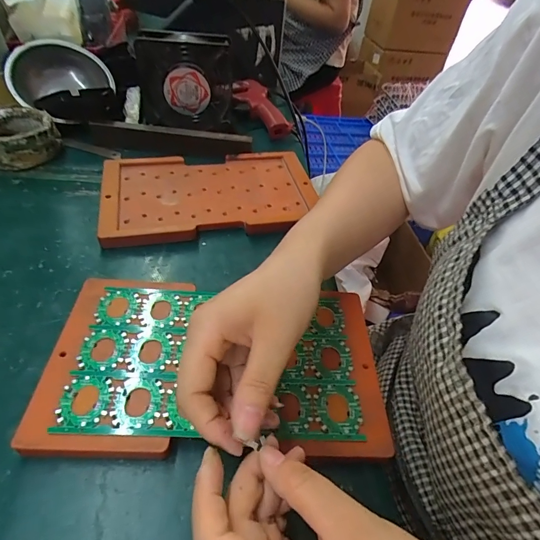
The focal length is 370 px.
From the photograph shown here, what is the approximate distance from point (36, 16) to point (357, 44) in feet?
6.81

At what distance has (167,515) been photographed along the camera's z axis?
221 millimetres

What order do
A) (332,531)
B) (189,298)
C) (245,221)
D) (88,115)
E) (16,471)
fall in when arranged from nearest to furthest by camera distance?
(332,531)
(16,471)
(189,298)
(245,221)
(88,115)

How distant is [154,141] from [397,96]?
3.644 ft

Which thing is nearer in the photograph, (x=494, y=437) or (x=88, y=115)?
(x=494, y=437)

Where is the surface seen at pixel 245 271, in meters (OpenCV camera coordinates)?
(-0.025, 0.001, 0.366)

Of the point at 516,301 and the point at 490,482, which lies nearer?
the point at 490,482

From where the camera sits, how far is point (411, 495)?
0.920ft

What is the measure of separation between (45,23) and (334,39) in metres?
1.08

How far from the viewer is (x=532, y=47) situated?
20.4 cm

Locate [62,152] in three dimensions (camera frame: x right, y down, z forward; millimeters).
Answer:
(-256, -146, 459)

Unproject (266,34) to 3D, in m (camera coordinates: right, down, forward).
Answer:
(-0.005, -0.388, 0.611)

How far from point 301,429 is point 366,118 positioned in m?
1.39

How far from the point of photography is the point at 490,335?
19.4 cm

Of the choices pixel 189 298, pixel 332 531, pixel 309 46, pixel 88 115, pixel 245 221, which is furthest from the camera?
pixel 309 46

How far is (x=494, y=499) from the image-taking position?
0.533ft

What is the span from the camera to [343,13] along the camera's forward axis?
1.20m

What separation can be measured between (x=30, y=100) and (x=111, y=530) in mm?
507

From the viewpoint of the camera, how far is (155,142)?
0.48 m

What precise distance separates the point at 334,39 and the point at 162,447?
4.891 ft

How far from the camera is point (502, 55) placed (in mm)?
222

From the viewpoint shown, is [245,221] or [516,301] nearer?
[516,301]

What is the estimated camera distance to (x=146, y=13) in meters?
0.57
